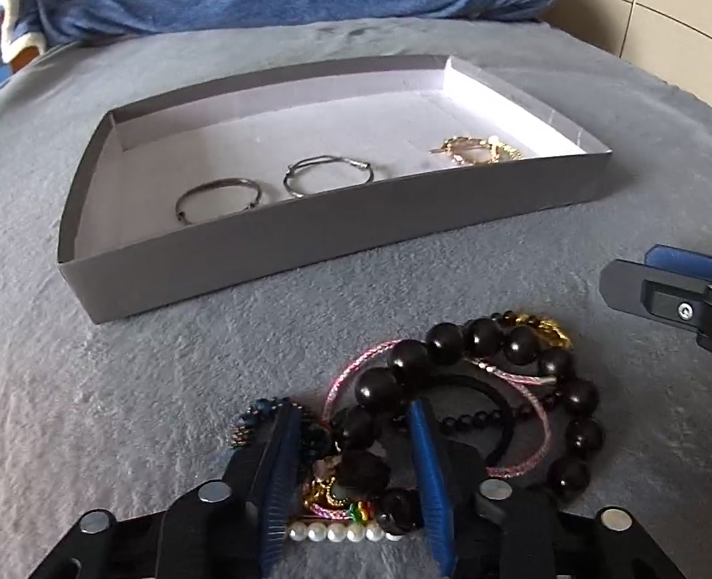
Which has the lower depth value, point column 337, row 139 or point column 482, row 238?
Weighing point column 337, row 139 against point column 482, row 238 for camera distance, the nearer is point column 482, row 238.

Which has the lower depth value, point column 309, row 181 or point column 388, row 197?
Weighing point column 309, row 181 against point column 388, row 197 for camera distance, the nearer is point column 388, row 197.

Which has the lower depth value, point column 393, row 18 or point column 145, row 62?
Weighing point column 393, row 18 against point column 145, row 62 for camera distance, the nearer is point column 145, row 62.

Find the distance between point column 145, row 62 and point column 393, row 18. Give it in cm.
The straight-line distance between point column 145, row 62 and point column 393, row 18 is 55.7 cm.

